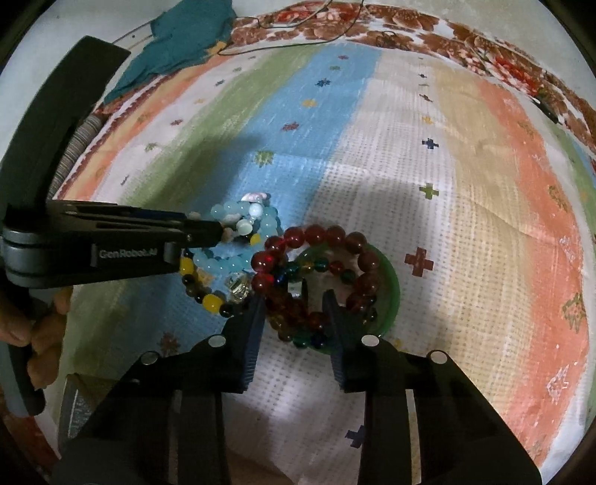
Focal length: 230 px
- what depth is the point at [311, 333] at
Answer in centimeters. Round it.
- 12 cm
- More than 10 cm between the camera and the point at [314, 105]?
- Yes
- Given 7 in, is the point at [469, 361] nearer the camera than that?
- Yes
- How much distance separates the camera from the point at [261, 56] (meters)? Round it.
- 0.35 m
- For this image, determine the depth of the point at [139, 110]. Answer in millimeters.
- 355 mm
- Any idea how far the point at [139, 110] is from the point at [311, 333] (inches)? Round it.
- 22 in
